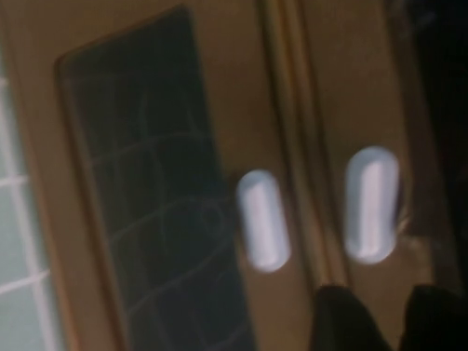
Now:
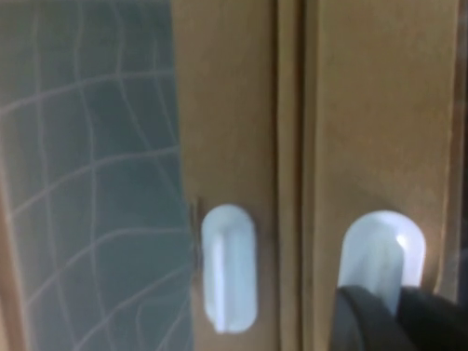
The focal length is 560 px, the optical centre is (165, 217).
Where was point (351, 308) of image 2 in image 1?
on the gripper
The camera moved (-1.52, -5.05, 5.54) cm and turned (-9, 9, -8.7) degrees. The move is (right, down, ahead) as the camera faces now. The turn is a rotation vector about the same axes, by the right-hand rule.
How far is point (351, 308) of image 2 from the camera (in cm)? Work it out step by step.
In image 1: it moves with the camera, so can't triangulate
Depth by eye ≈ 9.7 cm
